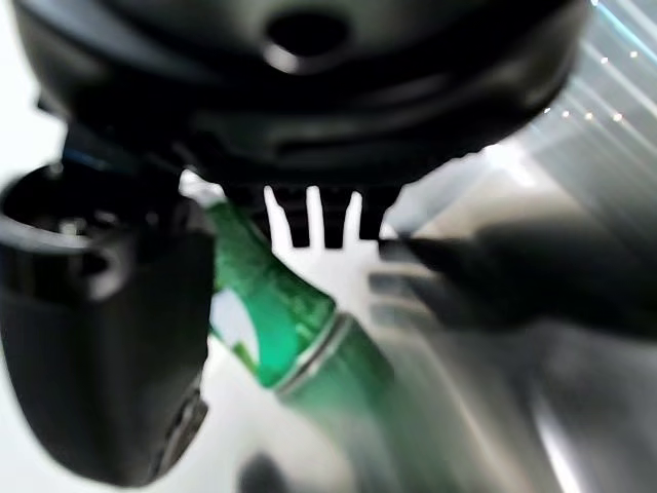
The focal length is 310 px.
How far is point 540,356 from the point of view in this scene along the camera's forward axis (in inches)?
4.29

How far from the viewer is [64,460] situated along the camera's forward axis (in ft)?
0.215

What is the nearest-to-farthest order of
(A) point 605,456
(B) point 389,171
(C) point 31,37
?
1. (C) point 31,37
2. (B) point 389,171
3. (A) point 605,456

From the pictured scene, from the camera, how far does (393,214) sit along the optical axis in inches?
5.17

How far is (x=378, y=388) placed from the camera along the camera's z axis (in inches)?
4.57

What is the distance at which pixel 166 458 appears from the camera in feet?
0.274

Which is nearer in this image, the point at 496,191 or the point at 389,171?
the point at 389,171

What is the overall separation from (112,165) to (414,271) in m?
0.103

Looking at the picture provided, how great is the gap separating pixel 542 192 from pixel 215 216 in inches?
4.55

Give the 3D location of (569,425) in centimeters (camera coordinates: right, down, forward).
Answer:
(8.0, 5.6, 10.2)

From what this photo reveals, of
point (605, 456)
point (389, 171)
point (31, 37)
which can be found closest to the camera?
point (31, 37)

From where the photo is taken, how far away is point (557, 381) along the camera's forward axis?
106 millimetres

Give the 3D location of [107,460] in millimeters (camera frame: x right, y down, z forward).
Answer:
(-48, 45, 67)

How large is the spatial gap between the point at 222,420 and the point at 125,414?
6.6cm

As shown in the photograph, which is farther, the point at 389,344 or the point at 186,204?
the point at 389,344

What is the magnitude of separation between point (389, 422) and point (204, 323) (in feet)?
0.256

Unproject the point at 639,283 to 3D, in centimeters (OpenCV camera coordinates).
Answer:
(10.9, 0.9, 10.7)

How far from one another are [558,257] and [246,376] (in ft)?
0.413

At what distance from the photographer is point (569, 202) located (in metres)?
0.110

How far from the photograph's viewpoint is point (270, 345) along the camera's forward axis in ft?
0.302

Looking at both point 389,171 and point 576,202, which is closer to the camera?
point 389,171

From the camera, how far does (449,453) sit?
0.106 meters
